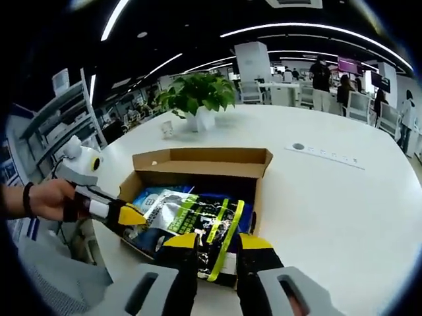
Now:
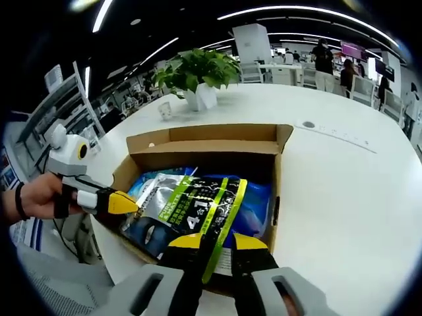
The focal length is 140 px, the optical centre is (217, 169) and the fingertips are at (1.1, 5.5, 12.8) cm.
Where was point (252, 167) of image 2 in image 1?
[240, 188]
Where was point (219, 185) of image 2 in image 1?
[220, 204]
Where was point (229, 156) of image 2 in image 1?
[220, 178]
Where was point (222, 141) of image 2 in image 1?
[217, 163]
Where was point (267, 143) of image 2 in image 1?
[255, 166]
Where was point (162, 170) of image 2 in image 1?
[165, 187]
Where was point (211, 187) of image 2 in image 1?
[214, 206]
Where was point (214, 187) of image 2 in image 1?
[217, 206]
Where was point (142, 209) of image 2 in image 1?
[150, 221]
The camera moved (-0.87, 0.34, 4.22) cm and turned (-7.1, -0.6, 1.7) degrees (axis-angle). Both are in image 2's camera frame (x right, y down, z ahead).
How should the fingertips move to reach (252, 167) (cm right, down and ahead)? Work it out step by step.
Match in image 1: (240, 188)
Lens distortion: too large to triangulate
Depth by eye ≈ 17.8 cm
Right of the camera ≈ 4.6 cm
Down from the camera ≈ -0.2 cm
From the fingertips = (right, down, depth) - fingertips = (4.6, -0.2, 17.8) - (1.1, 5.5, 12.8) = (3.5, -5.7, 5.0) cm
Between the fingers? no
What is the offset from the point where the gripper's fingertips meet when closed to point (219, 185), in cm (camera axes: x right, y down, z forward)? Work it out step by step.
Match in image 1: (220, 204)
Lens distortion: small
Corrected for the turn = (220, 204) rotated by (7.1, 0.6, -1.7) degrees = (222, 186)
Disparity in x = 222 - 219 = 3 px, too small to triangulate
Depth by eye ≈ 16.4 cm
Right of the camera = (x - centre x) × depth / focal length = (219 - 217) × 16.4 / 140 = 0.2 cm
Down from the camera = (y - centre y) × depth / focal length = (185 - 169) × 16.4 / 140 = 1.9 cm
From the fingertips = (right, down, depth) - fingertips = (0.2, 1.9, 16.4) - (1.1, 5.5, 12.8) = (-0.9, -3.6, 3.6) cm
Between the fingers? no
